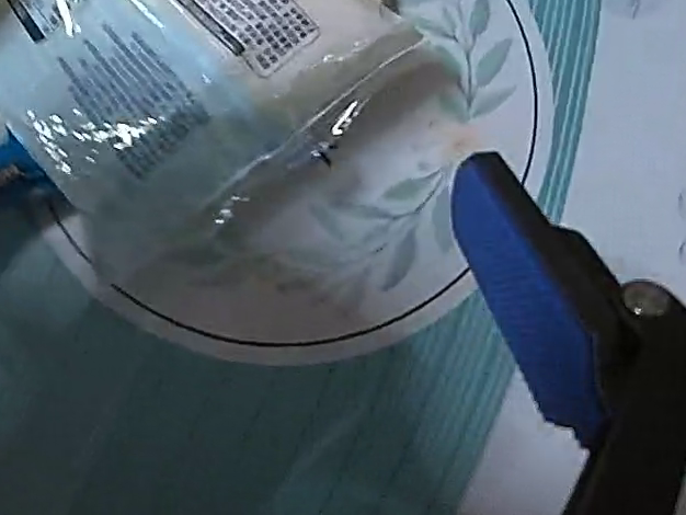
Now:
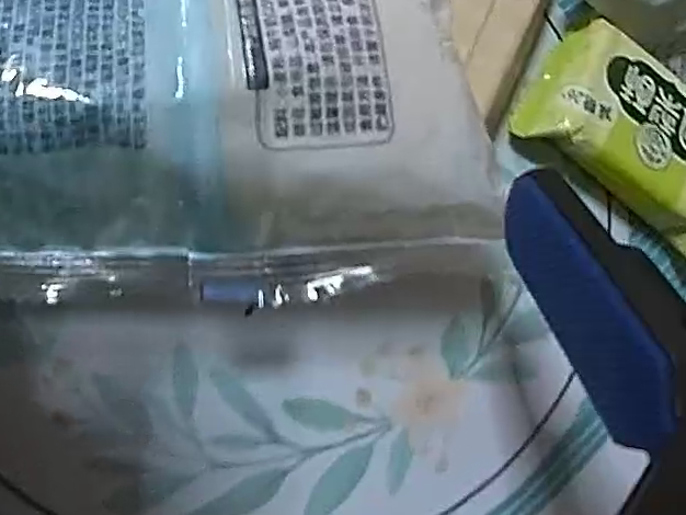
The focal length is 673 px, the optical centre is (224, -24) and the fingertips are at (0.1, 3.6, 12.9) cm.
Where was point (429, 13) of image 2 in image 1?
out of view
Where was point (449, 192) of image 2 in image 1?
[369, 37]
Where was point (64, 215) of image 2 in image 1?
[192, 180]
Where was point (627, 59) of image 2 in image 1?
out of view
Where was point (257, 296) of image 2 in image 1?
[313, 152]
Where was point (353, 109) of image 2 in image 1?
[291, 31]
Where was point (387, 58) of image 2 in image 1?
out of view
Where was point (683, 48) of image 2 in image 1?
out of view
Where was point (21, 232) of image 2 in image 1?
[179, 205]
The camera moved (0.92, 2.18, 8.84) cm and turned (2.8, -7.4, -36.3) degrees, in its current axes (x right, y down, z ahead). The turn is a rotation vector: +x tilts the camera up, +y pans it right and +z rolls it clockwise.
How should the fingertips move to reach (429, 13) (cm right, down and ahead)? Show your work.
In image 1: out of view, so can't triangulate
Depth by eye ≈ 12.8 cm
Right of the camera = (x − centre x) × depth ÷ focal length = (429 − 224) × 12.8 ÷ 673 = 3.9 cm
Down from the camera = (y − centre y) × depth ÷ focal length = (13 − (-24)) × 12.8 ÷ 673 = 0.7 cm
From the fingertips = (right, down, depth) − fingertips = (3.9, 0.7, 12.8) − (0.1, 3.6, 12.9) = (3.8, -2.9, -0.1) cm
Between the fingers? no
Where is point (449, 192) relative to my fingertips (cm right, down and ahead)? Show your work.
In image 1: (369, 37)
Lens distortion: too large to triangulate
Depth by eye ≈ 11.6 cm
Right of the camera ≈ 4.2 cm
Down from the camera ≈ 4.0 cm
From the fingertips = (right, down, depth) − fingertips = (4.2, 4.0, 11.6) − (0.1, 3.6, 12.9) = (4.1, 0.4, -1.3) cm
Between the fingers? maybe
